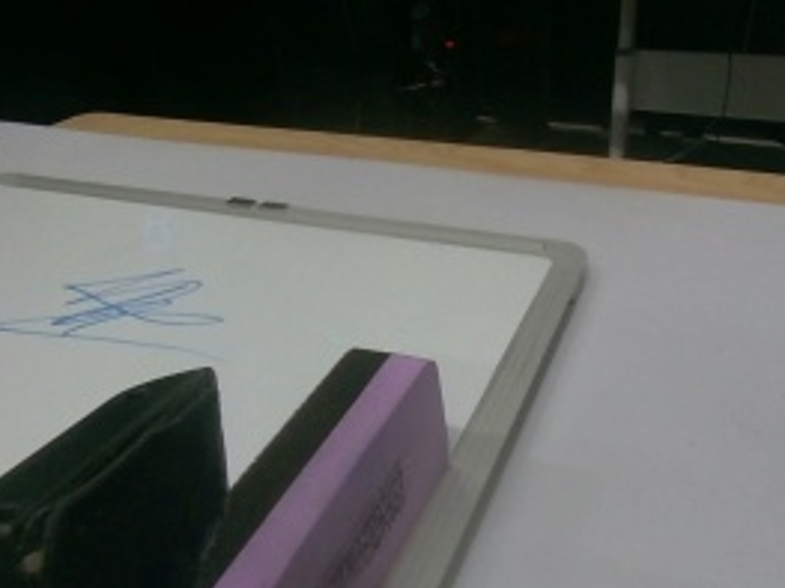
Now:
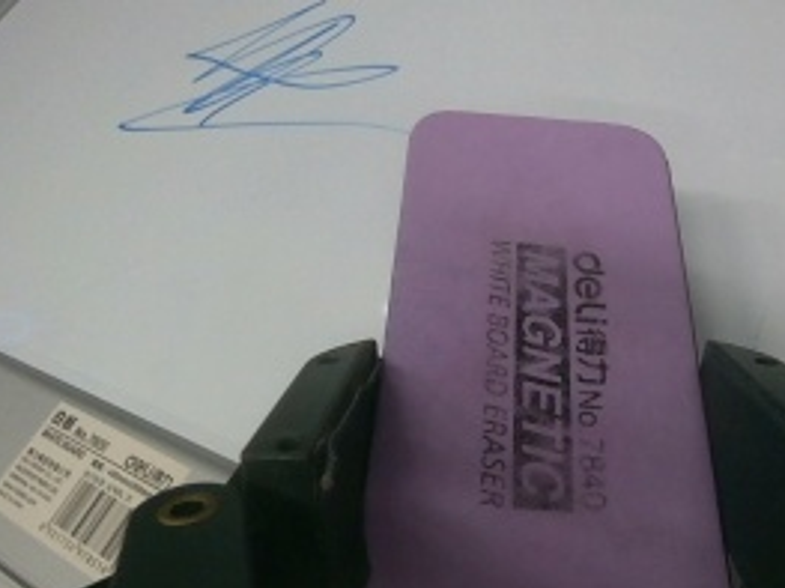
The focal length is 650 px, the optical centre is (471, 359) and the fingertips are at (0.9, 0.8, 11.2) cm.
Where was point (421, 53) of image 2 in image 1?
[243, 314]
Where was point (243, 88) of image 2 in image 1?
[104, 314]
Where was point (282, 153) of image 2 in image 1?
[124, 361]
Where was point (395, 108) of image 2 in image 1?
[213, 345]
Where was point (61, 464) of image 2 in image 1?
out of view
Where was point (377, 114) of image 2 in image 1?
[199, 346]
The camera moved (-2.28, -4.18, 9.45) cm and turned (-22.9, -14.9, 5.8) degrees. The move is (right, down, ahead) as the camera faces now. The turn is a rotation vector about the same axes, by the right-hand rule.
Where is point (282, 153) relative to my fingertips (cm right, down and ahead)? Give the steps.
Match in image 1: (124, 361)
Lens distortion: small
Corrected for the turn = (124, 361) rotated by (22.9, 14.9, -5.8) degrees = (293, 127)
Disparity in y = 127 − 153 = -26 px
Pixels from centre = 127 − 359 = -232 px
Depth = (focal length × move down − pixels from centre × move ahead) / disparity = (650 × (-4.18) − (-232) × 9.45) / (-26) = (-2717 − (-2192.4)) / (-26) = -524.6 / (-26) = 20.2 cm
Right of the camera = (x − centre x) × depth / focal length = (282 − 471) × 20.2 / 650 = -5.9 cm
Down from the camera = (y − centre y) × depth / focal length = (153 − 359) × 20.2 / 650 = -6.4 cm
Offset = (right, down, depth) − fingertips = (-5.9, -6.4, 20.2) − (0.9, 0.8, 11.2) = (-6.8, -7.2, 9.0) cm
Between the fingers? no
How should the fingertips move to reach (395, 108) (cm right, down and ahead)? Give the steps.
Match in image 1: (213, 345)
Lens distortion: small, but the point shifts too little to triangulate reliably
Depth by eye ≈ 20.6 cm
Right of the camera = (x − centre x) × depth / focal length = (395 − 471) × 20.6 / 650 = -2.4 cm
Down from the camera = (y − centre y) × depth / focal length = (108 − 359) × 20.6 / 650 = -8.0 cm
Offset = (right, down, depth) − fingertips = (-2.4, -8.0, 20.6) − (0.9, 0.8, 11.2) = (-3.3, -8.8, 9.4) cm
Between the fingers? no
